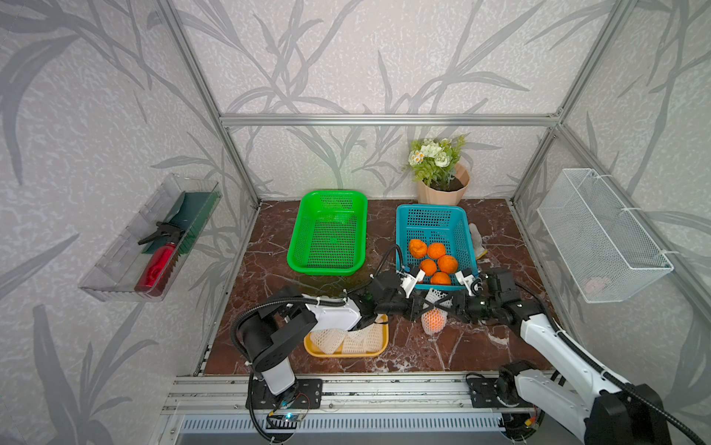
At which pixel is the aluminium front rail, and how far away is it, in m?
(399, 394), 0.765 m
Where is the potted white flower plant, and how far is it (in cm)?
(436, 171), 93.6 cm
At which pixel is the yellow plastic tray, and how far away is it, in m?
(310, 345), 0.821 m
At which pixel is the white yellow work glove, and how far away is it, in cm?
(480, 250), 104.7 cm
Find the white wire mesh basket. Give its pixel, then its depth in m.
(605, 246), 0.646 m
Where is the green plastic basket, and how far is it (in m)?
(328, 234), 1.093 m
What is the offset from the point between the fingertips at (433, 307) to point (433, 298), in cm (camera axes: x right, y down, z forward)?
-0.2, -2.7, -0.5
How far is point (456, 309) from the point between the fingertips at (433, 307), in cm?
8.5
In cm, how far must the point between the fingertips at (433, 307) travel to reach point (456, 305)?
8.8
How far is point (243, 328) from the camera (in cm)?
48.2
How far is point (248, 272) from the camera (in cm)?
99.8
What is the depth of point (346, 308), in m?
0.610
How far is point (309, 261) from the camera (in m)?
1.024
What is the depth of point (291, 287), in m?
0.514
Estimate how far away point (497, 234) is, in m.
1.111
